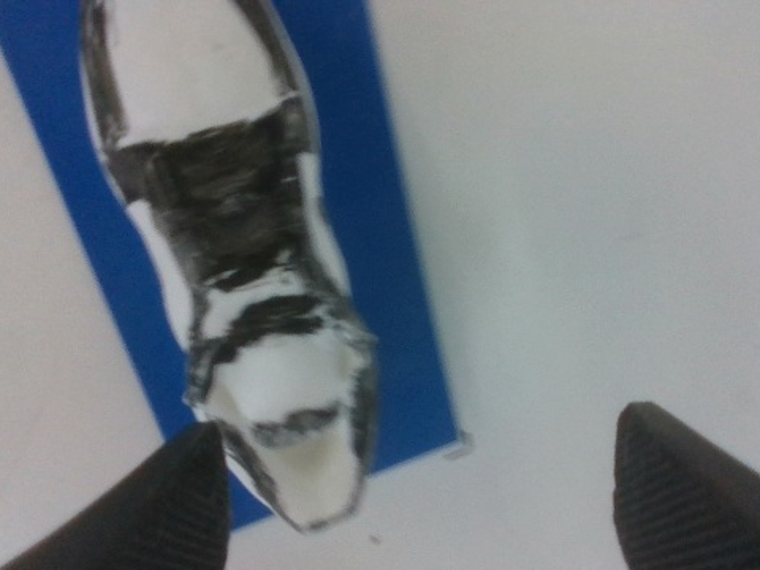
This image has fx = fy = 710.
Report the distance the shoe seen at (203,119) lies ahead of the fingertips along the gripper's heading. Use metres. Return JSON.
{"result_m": 0.06}
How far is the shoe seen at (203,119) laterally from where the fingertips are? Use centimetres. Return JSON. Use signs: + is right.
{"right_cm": -5}
